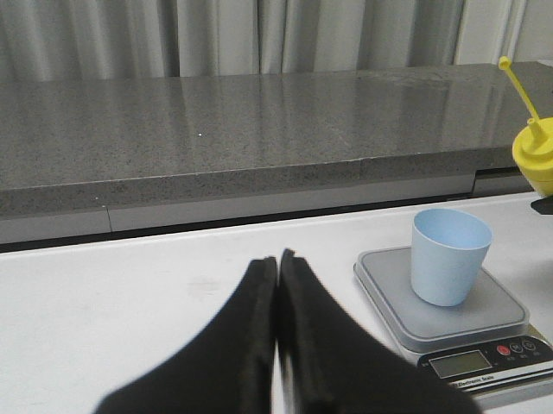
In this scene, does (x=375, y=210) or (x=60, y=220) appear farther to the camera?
(x=375, y=210)

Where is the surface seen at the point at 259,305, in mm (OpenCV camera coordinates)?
(-4, 25, 91)

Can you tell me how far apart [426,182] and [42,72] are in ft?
3.12

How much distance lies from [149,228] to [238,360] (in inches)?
23.33

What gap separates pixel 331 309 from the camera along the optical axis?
0.09 metres

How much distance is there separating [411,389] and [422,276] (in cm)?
40.7

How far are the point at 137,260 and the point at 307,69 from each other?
86.7cm

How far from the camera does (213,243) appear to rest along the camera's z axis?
60.9 cm

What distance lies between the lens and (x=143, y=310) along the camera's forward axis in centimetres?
49.1

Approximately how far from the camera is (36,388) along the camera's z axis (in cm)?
40.0

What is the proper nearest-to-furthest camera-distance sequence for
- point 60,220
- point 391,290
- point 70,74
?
point 391,290
point 60,220
point 70,74

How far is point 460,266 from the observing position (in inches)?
16.13

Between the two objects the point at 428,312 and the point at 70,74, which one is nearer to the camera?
the point at 428,312

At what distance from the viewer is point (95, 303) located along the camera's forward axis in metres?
0.50

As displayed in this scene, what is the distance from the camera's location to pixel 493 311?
44.1cm

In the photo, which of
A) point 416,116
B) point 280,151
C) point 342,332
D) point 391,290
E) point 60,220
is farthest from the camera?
point 416,116

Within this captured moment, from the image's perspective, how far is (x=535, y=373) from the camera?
395mm

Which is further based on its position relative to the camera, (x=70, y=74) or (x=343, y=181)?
(x=70, y=74)

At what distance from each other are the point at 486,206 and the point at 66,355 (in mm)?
640

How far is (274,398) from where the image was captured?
338 mm

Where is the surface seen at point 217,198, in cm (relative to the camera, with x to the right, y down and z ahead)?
(-8.9, 1.6, 63.0)

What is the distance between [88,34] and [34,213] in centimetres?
66.5

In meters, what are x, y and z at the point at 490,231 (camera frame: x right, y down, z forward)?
(0.209, 0.043, 0.418)
